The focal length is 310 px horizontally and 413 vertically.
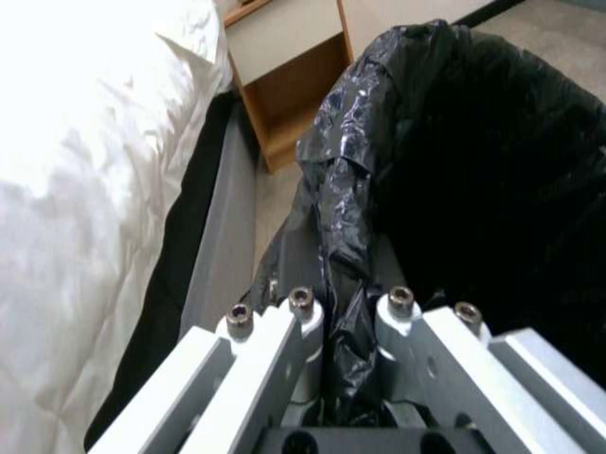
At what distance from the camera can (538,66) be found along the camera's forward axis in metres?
0.158

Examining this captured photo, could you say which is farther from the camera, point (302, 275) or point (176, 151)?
point (176, 151)

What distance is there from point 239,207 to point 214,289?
0.307 m

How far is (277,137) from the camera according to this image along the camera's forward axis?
4.011 ft

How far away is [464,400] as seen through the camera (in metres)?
0.064

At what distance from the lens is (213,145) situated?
94.2 cm

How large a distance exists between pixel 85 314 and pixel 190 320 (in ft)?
0.862

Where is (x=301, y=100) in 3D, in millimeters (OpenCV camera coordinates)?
(1, -411, 1350)

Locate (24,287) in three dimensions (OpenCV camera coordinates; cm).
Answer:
(-23.0, 3.9, 25.3)

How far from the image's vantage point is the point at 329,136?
0.373ft

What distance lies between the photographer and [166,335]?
50.4 centimetres

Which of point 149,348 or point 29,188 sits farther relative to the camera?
point 149,348

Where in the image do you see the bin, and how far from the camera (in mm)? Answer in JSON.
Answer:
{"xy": [504, 157], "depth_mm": 176}

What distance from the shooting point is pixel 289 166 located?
118.0 centimetres

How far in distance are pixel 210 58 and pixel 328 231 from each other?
77.3 centimetres

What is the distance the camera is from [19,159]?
285mm

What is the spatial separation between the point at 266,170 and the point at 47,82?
0.884 m

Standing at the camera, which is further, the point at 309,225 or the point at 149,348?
the point at 149,348
